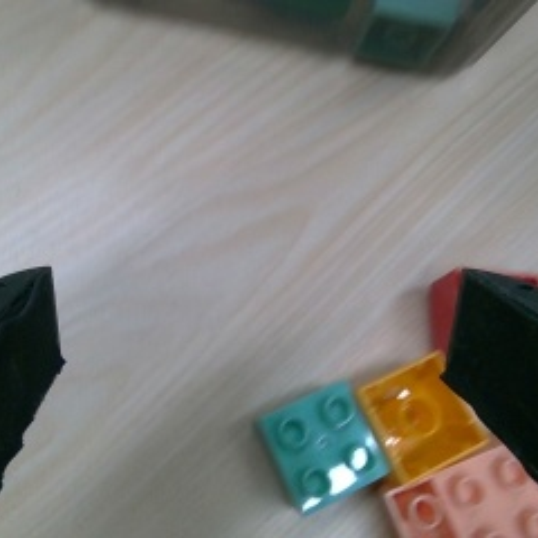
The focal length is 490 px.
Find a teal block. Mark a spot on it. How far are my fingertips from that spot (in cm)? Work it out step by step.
Where the fingertips would meet: at (251, 301), depth ≈ 11.4 cm
Teal block: at (321, 442), depth ≈ 15.2 cm
Ahead = object depth - fingertip depth = 15.2 - 11.4 = 3.8 cm
Right of the fingertips ≈ 2.5 cm
Down from the fingertips ≈ 4.7 cm
Total distance = √(ahead² + right² + down²) = √(3.8² + 2.5² + 4.7²) = 6.5 cm
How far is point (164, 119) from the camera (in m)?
0.210
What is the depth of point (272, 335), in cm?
18.2
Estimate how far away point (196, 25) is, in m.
0.224
